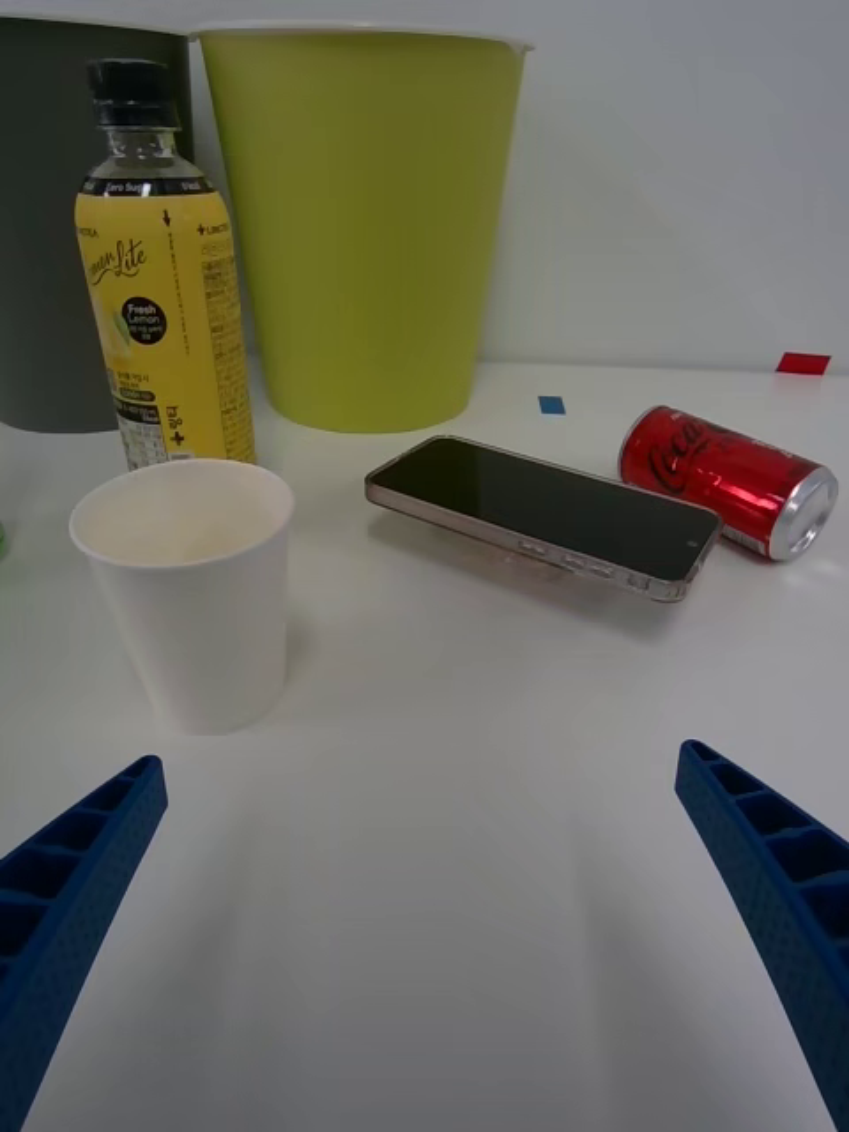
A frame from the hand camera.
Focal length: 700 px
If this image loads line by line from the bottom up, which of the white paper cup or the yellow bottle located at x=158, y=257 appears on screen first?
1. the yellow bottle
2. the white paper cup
2

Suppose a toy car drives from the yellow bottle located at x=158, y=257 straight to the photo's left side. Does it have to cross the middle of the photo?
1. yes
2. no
2

